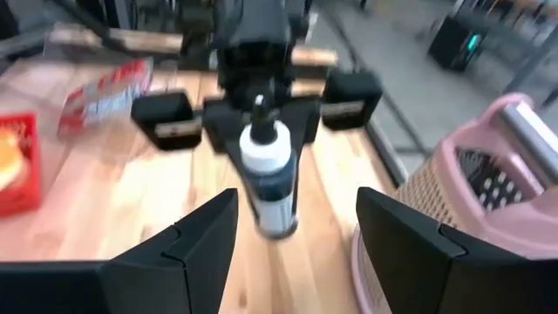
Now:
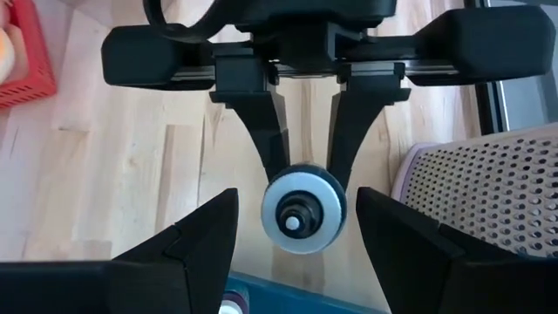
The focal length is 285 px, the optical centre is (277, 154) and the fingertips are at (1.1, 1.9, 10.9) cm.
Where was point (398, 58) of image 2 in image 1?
[313, 100]
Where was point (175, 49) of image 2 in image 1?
[181, 101]
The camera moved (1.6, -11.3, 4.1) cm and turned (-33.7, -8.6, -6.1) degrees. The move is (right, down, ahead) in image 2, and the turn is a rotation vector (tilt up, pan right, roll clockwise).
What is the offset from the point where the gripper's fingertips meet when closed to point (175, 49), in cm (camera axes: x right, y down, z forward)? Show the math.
Match in image 1: (181, 101)
Lens distortion: small
Without the rotation = (181, 101) rotated by (33.7, 8.6, 6.1) degrees = (221, -128)
Parallax in y = -128 - 49 = -177 px
Pixels from centre = -128 - 154 = -282 px
Depth = (focal length × move down - pixels from centre × move ahead) / parallax = (285 × (-11.3) - (-282) × 4.1) / (-177) = (-3220.5 - (-1156.2)) / (-177) = -2064.3 / (-177) = 11.7 cm
Right of the camera = (x - centre x) × depth / focal length = (175 - 277) × 11.7 / 285 = -4.2 cm
Down from the camera = (y - centre y) × depth / focal length = (49 - 154) × 11.7 / 285 = -4.3 cm
From the fingertips = (right, down, depth) - fingertips = (-4.2, -4.3, 11.7) - (1.1, 1.9, 10.9) = (-5.3, -6.2, 0.8) cm
Is that point where the fingertips would close? no
